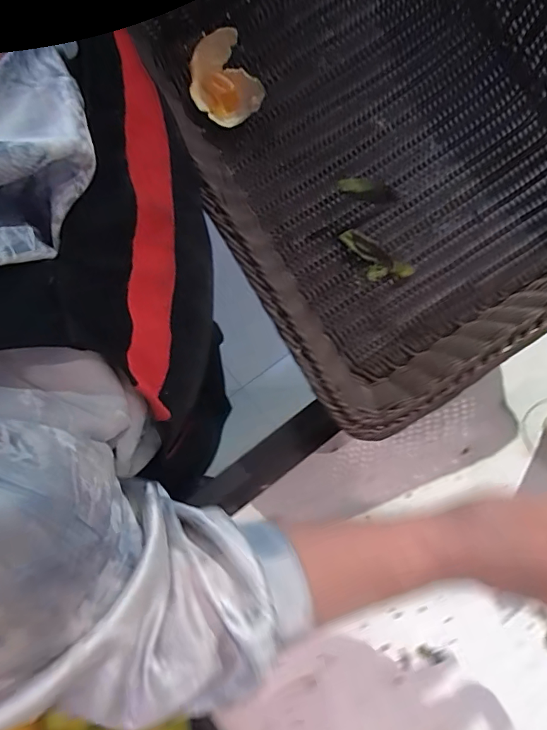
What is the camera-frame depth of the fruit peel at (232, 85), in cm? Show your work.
Opposite edges: (203, 35), (244, 121)
True size across the view ≈ 9.2 cm
Size in the image = √((244 - 203)² + (121 - 35)²) = 95 px
Focal length ≈ 470 px
Depth = focal length · true size / size in the image = 470 · 9.2 / 95 = 45.5 cm
